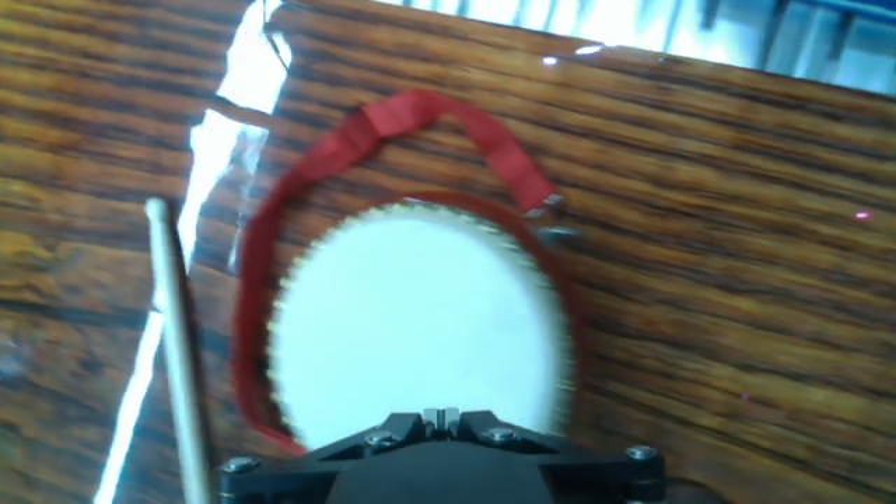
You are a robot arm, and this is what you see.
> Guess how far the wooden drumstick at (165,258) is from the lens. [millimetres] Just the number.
473
